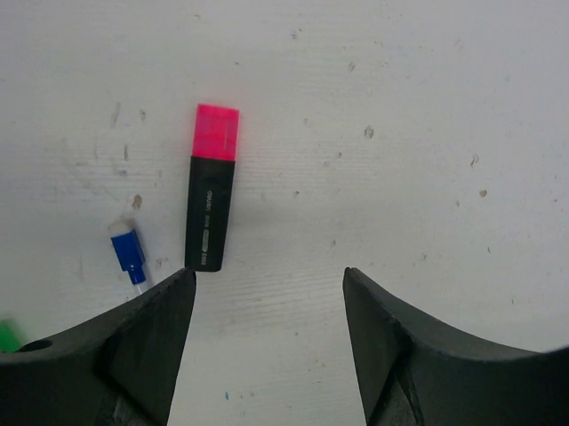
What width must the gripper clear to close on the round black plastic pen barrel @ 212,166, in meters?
Something like 0.026 meters.
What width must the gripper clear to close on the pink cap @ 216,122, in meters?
Something like 0.025 meters.
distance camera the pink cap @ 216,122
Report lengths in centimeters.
The camera is 21.0 centimeters from the pink cap @ 216,122.
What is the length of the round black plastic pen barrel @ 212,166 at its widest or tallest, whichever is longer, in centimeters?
About 10.3 centimeters, I think.
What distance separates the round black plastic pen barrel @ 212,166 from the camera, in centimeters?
The round black plastic pen barrel @ 212,166 sits about 21.1 centimeters away.
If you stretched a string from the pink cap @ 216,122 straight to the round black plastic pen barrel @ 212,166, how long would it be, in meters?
approx 0.027 meters
